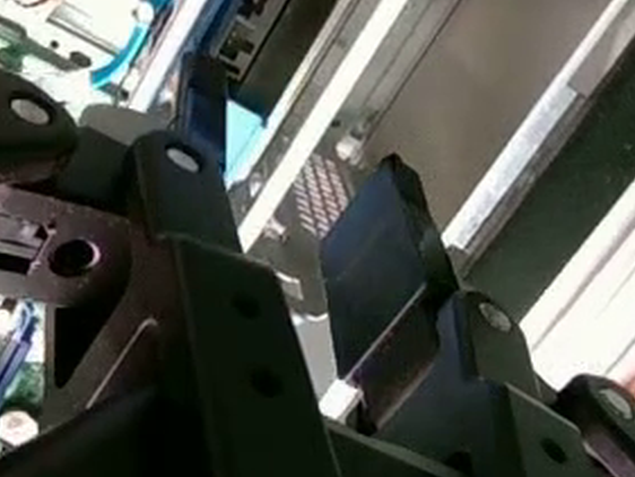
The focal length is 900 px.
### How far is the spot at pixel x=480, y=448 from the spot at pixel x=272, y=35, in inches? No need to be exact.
About 5 inches, straight-line.

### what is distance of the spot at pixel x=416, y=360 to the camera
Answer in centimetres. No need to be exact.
Roughly 13 centimetres from the viewpoint.

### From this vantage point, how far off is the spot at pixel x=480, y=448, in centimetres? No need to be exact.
It's roughly 10 centimetres from the lens.

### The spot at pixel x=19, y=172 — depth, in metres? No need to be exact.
About 0.10 metres from the camera.

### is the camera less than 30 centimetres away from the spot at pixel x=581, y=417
yes

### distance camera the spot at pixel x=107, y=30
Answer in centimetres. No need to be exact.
Approximately 34 centimetres.

